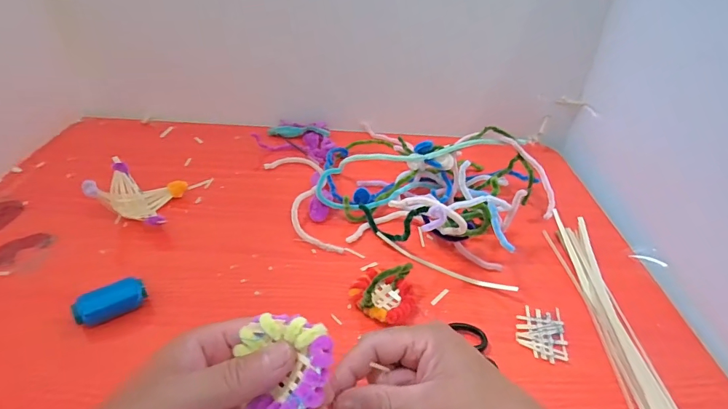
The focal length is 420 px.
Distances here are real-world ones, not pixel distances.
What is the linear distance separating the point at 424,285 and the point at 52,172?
1.556 ft

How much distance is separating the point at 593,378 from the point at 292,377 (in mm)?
281

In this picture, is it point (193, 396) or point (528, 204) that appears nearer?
point (193, 396)

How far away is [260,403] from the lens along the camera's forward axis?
207 millimetres

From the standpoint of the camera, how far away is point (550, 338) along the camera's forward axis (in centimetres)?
38.0

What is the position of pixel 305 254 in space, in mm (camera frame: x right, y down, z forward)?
(-62, 53, 444)

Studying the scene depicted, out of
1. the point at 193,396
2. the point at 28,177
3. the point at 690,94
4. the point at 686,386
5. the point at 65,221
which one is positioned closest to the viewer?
the point at 193,396

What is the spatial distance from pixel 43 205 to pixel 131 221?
10.9 centimetres

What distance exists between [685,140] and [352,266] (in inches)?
14.50

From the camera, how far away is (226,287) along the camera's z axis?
0.404m

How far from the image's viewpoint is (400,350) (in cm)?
25.5

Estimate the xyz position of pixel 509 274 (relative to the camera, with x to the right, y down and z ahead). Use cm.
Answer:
(15.4, 7.3, 43.8)

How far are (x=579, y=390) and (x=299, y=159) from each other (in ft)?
1.362

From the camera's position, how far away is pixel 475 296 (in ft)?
1.351

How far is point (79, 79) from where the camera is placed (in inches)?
24.25

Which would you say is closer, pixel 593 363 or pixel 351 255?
pixel 593 363

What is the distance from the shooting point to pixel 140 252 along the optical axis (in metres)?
0.435

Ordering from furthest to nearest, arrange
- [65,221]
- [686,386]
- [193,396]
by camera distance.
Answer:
[65,221], [686,386], [193,396]

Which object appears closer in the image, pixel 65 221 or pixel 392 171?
pixel 65 221

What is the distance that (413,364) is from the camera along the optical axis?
258 mm

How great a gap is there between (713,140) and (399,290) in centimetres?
32.5

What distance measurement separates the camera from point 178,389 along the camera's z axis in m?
0.189

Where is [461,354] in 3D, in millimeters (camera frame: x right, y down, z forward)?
(58, 90, 249)
